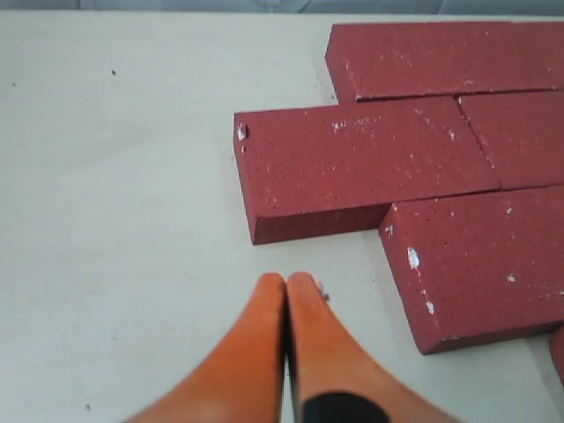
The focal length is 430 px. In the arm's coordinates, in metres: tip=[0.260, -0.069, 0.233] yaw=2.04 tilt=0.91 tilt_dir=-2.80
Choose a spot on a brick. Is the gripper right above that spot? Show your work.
Brick: at (323, 171)
Going straight down, the gripper lands at: (229, 399)
Offset right in the image: about 0.072 m
Offset up in the image: about 0.187 m
Image right, in the arm's axes = (cos(yaw), sin(yaw)) = (cos(2.04), sin(2.04)) = (-0.452, 0.892)
Image up, in the arm's axes = (-sin(yaw), cos(yaw)) = (-0.892, -0.452)
Move = offset right * image right + offset up * image up = 0.072 * (-0.452, 0.892) + 0.187 * (-0.892, -0.452) = (-0.199, -0.020) m
Target = tip + move = (0.260, -0.069) + (-0.199, -0.020) = (0.061, -0.089) m
Length of the move = sqrt((-0.199)^2 + (-0.020)^2) = 0.200 m
Lined up (within 0.02 m)? 0.200 >= 0.02, so no
